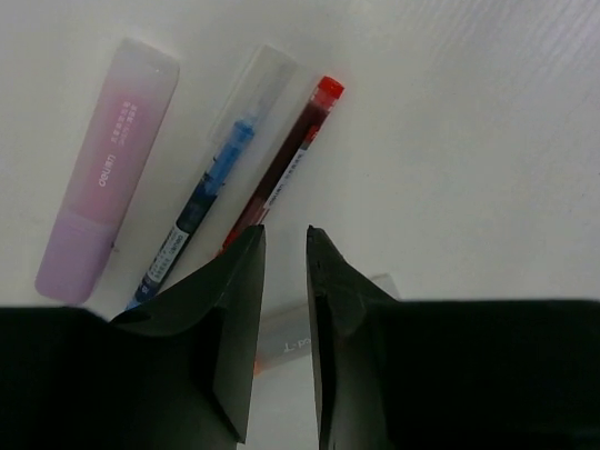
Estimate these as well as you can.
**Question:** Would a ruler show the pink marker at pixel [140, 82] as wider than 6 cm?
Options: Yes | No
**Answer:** No

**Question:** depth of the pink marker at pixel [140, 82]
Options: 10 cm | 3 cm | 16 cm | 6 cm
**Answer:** 16 cm

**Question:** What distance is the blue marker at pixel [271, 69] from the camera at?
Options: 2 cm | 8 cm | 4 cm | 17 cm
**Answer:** 17 cm

